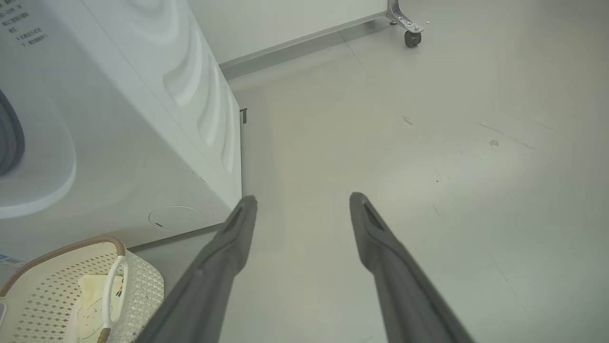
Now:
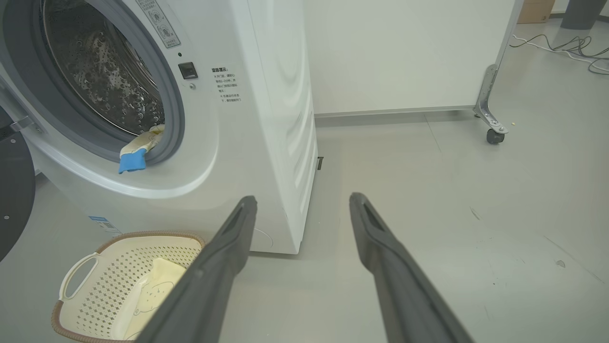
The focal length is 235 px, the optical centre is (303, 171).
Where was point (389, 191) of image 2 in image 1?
[322, 123]
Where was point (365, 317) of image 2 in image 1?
[323, 254]
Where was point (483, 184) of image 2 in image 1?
[410, 90]
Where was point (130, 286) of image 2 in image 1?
[66, 316]
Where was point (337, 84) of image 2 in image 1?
[236, 18]
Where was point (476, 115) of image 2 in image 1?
[391, 22]
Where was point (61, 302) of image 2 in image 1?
out of view
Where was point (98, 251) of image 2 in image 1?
[2, 294]
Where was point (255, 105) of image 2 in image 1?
[73, 40]
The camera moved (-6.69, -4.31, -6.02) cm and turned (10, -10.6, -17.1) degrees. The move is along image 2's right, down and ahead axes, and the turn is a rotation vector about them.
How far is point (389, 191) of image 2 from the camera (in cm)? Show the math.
Same point in image 1: (322, 123)
Lens distortion: small
Corrected for the turn = (322, 123) rotated by (-10, 10.6, 17.1) degrees = (373, 178)
Shift in x = 373 - 389 = -16 px
Pixels from centre = 373 - 303 = 70 px
Depth = (focal length * move right - pixels from centre * move ahead) / shift = (235 * (-6.69) - 70 * (-6.02)) / (-16) = (-1572.15 - (-421.4)) / (-16) = -1150.75 / (-16) = 71.9 cm
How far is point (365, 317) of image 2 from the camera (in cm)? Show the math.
Same point in image 1: (323, 254)
Lens distortion: small
Corrected for the turn = (323, 254) rotated by (-10, 10.6, 17.1) degrees = (336, 315)
Shift in x = 336 - 365 = -29 px
Pixels from centre = 336 - 303 = 33 px
Depth = (focal length * move right - pixels from centre * move ahead) / shift = (235 * (-6.69) - 33 * (-6.02)) / (-29) = (-1572.15 - (-198.66)) / (-29) = -1373.49 / (-29) = 47.4 cm
